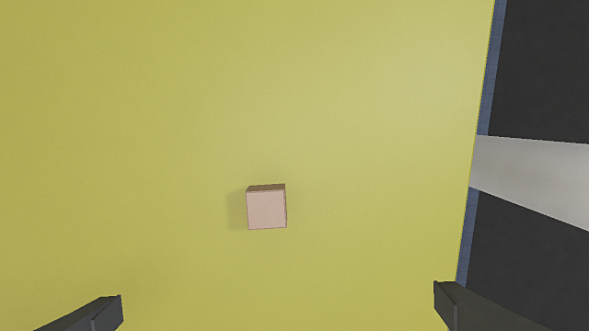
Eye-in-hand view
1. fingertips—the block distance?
16 centimeters
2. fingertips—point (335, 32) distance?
22 centimeters
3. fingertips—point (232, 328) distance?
22 centimeters
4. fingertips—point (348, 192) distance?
19 centimeters
